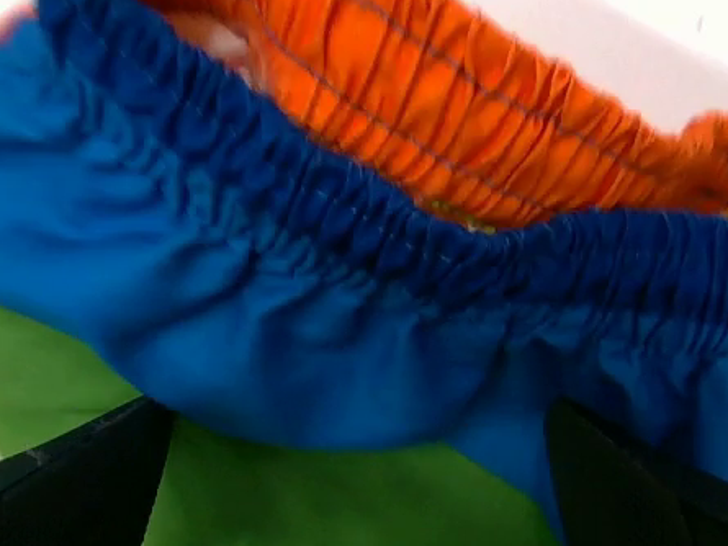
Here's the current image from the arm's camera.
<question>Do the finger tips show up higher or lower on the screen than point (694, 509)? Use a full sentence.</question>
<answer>In the picture, the finger tips appear higher than point (694, 509).</answer>
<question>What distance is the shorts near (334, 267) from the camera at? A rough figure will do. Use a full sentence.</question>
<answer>In camera coordinates, the shorts near (334, 267) has a depth of 131 mm.</answer>
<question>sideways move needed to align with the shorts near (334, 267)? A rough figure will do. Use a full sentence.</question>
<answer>For the fingers to line up with the shorts near (334, 267), the hand should shift 3 mm left.</answer>
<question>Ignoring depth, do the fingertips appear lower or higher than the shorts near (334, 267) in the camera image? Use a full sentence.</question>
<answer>The fingertips are lower in the camera image.</answer>
